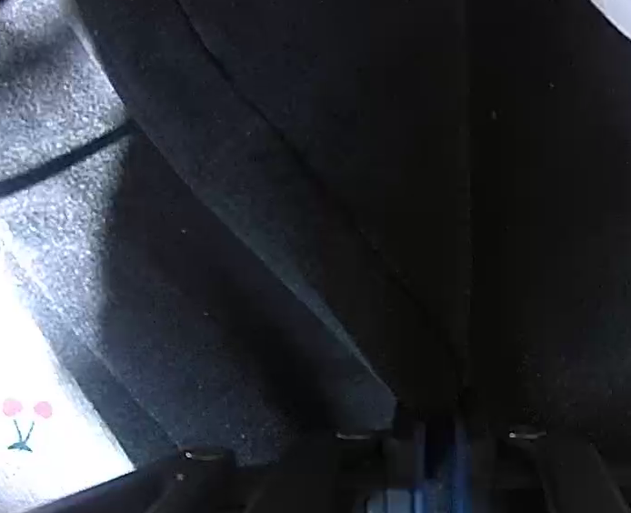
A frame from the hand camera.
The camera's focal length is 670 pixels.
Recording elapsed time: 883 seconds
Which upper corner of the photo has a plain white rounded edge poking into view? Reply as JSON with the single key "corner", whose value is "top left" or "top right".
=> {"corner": "top right"}
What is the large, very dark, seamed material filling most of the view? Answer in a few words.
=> Dark fabric
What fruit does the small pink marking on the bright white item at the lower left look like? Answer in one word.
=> Cherries
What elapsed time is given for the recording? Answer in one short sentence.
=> The elapsed time is 883 seconds.
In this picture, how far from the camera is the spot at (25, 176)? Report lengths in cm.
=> 16.1 cm
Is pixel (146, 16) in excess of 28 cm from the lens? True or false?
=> false
